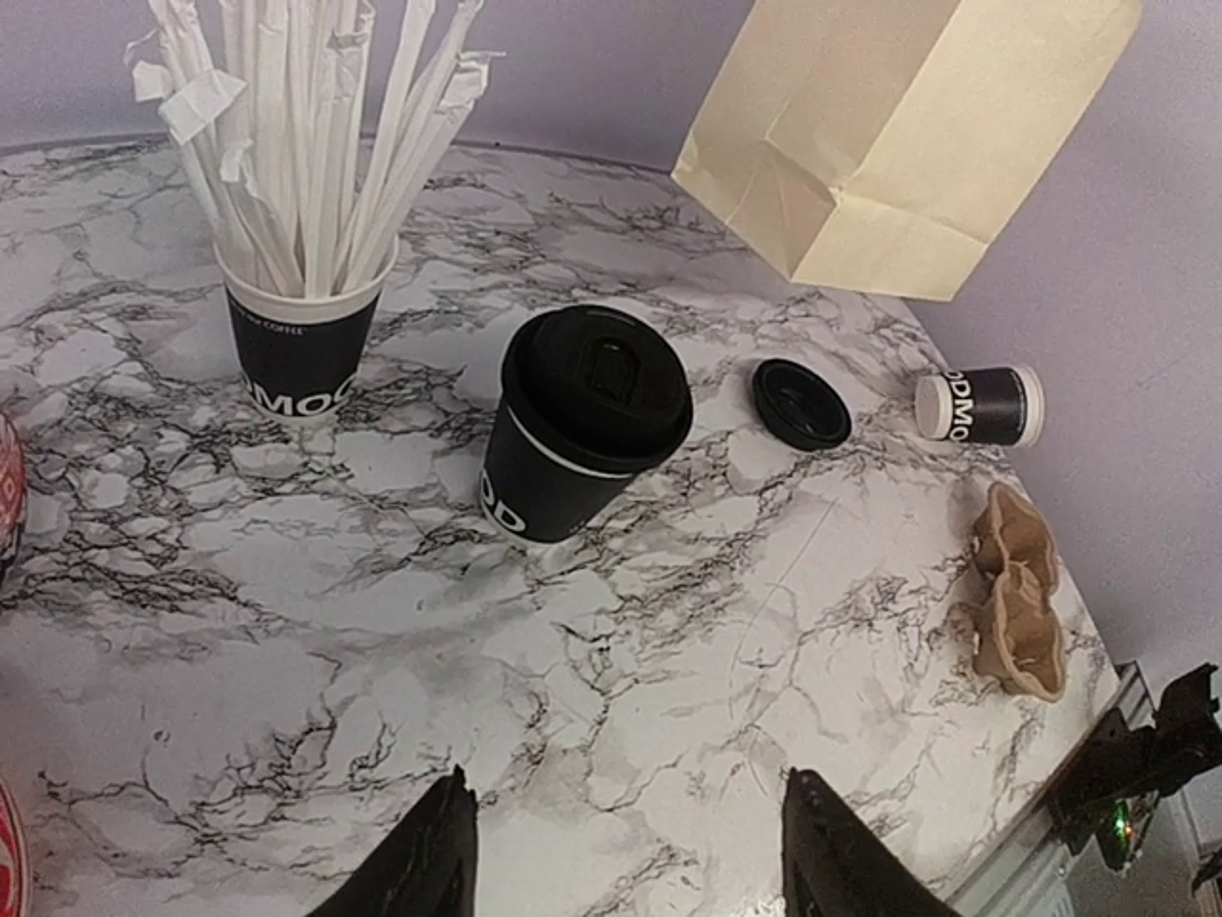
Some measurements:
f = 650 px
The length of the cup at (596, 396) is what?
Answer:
11.5 centimetres
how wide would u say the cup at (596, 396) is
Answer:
7.9 centimetres
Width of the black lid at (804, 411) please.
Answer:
8.6 centimetres
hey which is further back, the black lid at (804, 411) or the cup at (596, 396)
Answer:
the black lid
